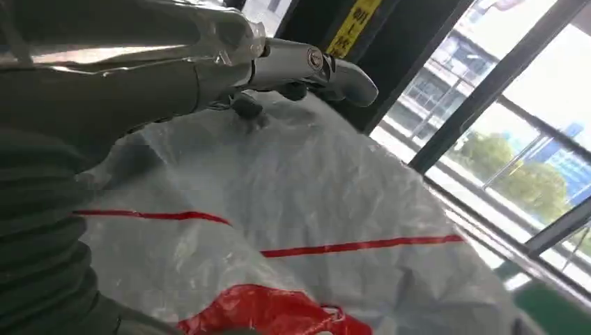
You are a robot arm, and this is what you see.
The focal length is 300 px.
From the lens, pixel (x=349, y=54) is about thirty-three centimetres away.
